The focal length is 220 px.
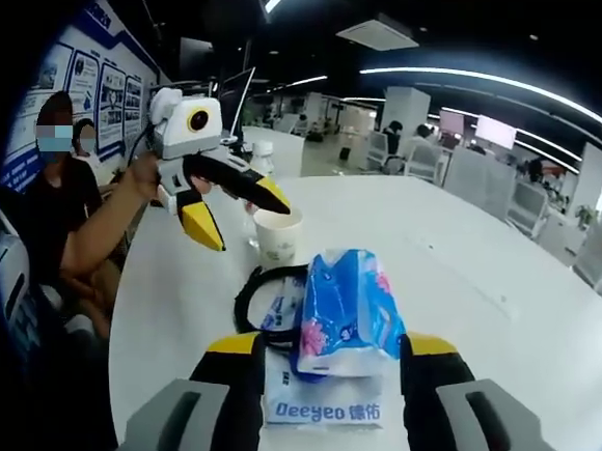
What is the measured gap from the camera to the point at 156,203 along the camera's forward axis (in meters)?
0.529

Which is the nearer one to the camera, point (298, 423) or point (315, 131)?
point (298, 423)

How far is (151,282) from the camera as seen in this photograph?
28.9 centimetres

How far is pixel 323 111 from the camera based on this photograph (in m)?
4.998

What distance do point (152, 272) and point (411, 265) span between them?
0.466m

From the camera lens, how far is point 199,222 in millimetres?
154

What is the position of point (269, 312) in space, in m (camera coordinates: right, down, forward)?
(-0.042, 0.108, 0.259)

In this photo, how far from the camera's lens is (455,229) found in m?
0.521

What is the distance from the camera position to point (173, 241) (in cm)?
39.5

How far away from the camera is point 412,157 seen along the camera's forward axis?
2527 millimetres

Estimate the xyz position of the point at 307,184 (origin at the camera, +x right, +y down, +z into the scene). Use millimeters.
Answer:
(22, -143, 748)

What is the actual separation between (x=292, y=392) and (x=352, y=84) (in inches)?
228.52

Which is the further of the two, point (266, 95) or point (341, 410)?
point (266, 95)

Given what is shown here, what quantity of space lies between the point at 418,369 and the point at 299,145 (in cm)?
221.6

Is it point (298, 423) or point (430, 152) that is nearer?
point (298, 423)

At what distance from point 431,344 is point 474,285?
1.189 feet

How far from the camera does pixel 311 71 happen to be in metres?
4.540

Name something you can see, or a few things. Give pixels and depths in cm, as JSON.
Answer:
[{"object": "tissue pack", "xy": [349, 313], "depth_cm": 17.8}]
